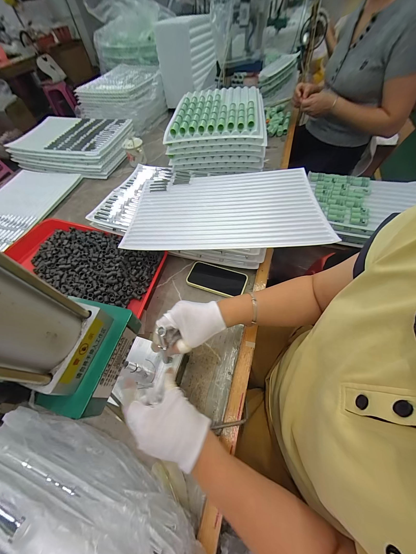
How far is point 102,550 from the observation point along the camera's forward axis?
0.192 meters

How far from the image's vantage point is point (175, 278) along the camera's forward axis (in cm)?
53.7

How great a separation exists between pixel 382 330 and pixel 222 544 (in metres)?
0.457

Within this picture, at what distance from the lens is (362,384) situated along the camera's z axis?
0.188 m

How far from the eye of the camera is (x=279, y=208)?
0.532 meters

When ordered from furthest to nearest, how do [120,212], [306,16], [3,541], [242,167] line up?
[306,16], [242,167], [120,212], [3,541]

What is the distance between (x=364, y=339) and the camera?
202mm

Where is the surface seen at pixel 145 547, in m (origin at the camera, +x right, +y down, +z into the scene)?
(-0.075, 0.320, 0.225)

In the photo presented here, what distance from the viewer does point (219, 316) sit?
0.319 metres

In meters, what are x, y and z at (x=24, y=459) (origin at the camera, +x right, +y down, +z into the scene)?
(-0.283, 0.281, 0.291)

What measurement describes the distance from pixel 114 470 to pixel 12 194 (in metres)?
1.082

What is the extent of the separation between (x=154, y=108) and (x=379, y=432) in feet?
4.723

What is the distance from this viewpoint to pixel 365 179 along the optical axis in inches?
34.35

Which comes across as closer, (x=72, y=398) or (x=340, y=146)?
(x=72, y=398)

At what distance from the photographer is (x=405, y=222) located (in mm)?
213

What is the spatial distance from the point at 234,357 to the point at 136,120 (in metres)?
1.211

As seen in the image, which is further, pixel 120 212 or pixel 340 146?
pixel 340 146

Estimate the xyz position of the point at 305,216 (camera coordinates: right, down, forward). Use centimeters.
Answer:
(24.4, -15.1, 50.5)

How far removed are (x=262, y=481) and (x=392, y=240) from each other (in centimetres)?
33.2

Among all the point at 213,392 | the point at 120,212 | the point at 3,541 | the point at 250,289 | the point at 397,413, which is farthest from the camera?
the point at 120,212

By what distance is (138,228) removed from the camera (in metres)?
0.514

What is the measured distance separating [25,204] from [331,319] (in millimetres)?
1098

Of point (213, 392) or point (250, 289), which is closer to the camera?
point (213, 392)
